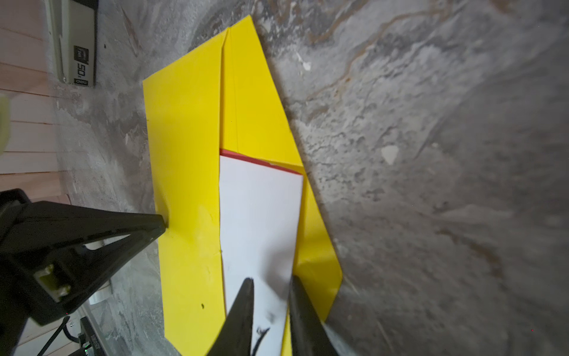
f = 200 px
Compute the depth of pixel (92, 317) in camera coordinates.
Answer:
0.401 m
How far does pixel (204, 28) lie from the point of view of this shot?
Answer:
0.119 m
Tell me the distance from the viewpoint to pixel (126, 32).
Answer:
0.184 m
Tell me the distance between pixel (163, 27) and pixel (66, 222).
Answer:
0.143 m
For this photo, is pixel (66, 222) or pixel (95, 195) closer to the camera?
Answer:
pixel (66, 222)
Which is the far one, pixel (163, 27) or pixel (300, 342)?
Answer:
pixel (163, 27)
